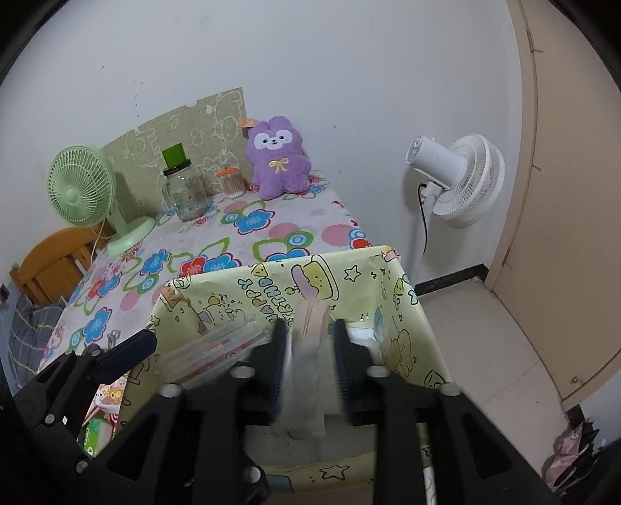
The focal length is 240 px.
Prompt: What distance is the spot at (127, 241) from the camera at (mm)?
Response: 499 mm

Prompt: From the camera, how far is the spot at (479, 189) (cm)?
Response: 44.2 cm

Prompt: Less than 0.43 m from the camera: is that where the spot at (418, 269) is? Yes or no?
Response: no

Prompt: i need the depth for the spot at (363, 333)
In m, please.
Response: 0.219 m

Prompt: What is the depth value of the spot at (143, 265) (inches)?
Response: 16.5 in

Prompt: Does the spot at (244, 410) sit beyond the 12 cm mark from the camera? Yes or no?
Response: no

